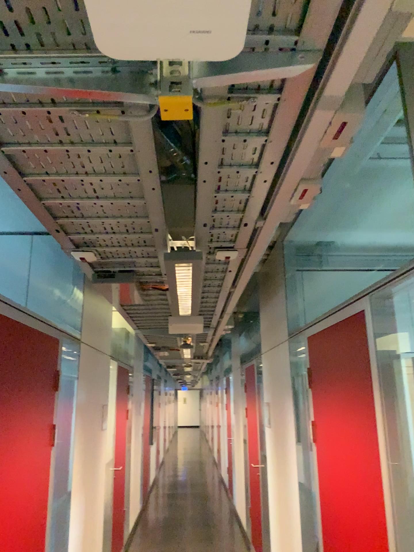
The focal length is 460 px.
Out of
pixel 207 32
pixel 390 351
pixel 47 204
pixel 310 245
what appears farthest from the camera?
pixel 310 245

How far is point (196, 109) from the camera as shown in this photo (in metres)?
1.01

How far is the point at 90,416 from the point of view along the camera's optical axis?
3.43 meters

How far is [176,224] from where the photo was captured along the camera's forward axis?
11.8ft

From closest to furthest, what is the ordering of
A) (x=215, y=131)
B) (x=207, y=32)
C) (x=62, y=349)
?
(x=207, y=32) → (x=215, y=131) → (x=62, y=349)

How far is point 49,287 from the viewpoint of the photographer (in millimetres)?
3396

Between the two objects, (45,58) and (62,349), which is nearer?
(45,58)

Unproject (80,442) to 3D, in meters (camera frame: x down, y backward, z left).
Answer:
(1.17, -3.11, 0.86)

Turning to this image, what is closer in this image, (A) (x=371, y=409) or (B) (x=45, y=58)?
(B) (x=45, y=58)

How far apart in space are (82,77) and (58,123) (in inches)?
7.7

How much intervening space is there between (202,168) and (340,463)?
1676 mm

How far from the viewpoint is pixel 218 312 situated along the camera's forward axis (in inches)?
124

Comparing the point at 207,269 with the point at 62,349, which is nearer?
the point at 207,269

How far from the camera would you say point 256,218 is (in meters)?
1.52

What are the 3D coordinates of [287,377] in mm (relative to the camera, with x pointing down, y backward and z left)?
(823, -3521, -619)

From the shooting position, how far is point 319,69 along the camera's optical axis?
0.85 meters

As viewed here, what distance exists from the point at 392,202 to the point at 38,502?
3.13m

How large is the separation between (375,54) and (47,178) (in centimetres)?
85

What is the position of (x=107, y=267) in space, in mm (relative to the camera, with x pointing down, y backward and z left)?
(-12, -2043, 438)

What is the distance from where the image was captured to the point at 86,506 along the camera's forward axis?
3.34 metres

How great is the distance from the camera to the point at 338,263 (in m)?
4.38

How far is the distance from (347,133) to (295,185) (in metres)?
0.28

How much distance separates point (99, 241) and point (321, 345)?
1.45 metres
